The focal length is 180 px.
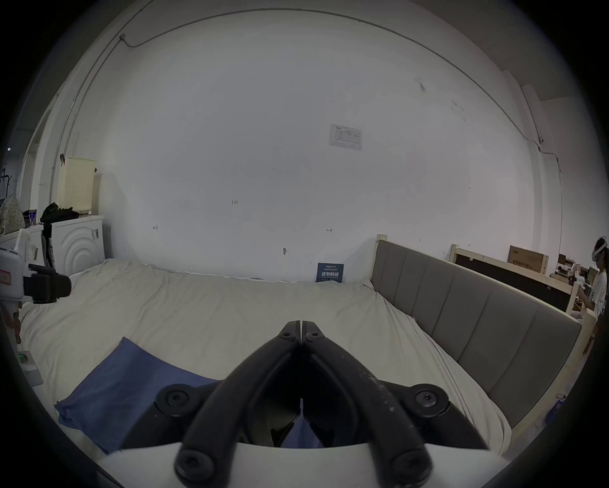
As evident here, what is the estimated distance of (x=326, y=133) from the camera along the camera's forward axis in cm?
103.2

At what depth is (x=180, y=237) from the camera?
3.449ft

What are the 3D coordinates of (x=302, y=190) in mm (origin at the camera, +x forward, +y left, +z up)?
(1085, 16, 335)

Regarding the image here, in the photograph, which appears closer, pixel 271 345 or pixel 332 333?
pixel 271 345

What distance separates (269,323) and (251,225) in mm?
654

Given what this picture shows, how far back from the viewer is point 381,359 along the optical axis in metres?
0.448

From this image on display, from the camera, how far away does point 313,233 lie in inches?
44.82

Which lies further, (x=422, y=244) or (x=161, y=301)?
(x=422, y=244)

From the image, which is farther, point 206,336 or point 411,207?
point 411,207

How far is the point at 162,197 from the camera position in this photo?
98.9 cm

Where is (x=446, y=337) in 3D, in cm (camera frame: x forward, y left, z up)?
(42.0, -46.9, -30.6)

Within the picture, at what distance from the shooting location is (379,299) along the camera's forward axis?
0.858 m

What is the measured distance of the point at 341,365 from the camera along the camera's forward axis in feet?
0.206

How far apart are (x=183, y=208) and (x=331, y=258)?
1058 millimetres

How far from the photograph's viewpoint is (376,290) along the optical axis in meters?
0.996

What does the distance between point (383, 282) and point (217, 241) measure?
1.043 m

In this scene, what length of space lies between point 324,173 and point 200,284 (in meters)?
0.979

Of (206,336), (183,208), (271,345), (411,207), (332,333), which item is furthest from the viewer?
(411,207)

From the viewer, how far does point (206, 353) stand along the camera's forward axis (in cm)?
41.4

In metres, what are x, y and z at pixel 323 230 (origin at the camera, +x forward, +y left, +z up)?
(1.140, -0.119, 0.089)

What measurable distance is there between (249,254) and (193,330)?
664 mm

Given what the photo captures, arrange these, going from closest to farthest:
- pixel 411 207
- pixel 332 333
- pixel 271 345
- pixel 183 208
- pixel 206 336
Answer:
pixel 271 345
pixel 206 336
pixel 332 333
pixel 183 208
pixel 411 207

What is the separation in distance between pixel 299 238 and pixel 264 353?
1.065 m
